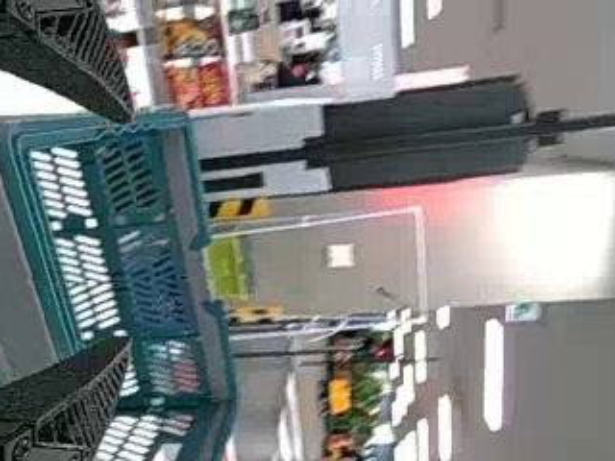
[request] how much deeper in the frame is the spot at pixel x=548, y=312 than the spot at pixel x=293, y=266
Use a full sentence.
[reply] Relative to the spot at pixel x=293, y=266, the spot at pixel x=548, y=312 is further back by 0.68m.
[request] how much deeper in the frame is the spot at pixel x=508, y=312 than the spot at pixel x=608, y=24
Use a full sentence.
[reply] Relative to the spot at pixel x=608, y=24, the spot at pixel x=508, y=312 is further back by 1.09m.
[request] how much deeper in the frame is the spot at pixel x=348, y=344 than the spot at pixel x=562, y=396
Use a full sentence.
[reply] Relative to the spot at pixel x=562, y=396, the spot at pixel x=348, y=344 is further back by 2.38m.
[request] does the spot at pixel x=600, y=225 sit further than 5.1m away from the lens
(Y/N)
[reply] N
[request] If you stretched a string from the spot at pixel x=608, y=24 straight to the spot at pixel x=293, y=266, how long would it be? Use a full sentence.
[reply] distance from the spot at pixel x=608, y=24 to the spot at pixel x=293, y=266 is roughly 2.14m
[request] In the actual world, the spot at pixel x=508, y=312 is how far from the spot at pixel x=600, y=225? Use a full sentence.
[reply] The Euclidean distance from the spot at pixel x=508, y=312 to the spot at pixel x=600, y=225 measures 1.35m.
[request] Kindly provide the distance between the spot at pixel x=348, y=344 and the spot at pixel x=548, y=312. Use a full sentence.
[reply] The spot at pixel x=348, y=344 and the spot at pixel x=548, y=312 sit about 2.73m from each other.
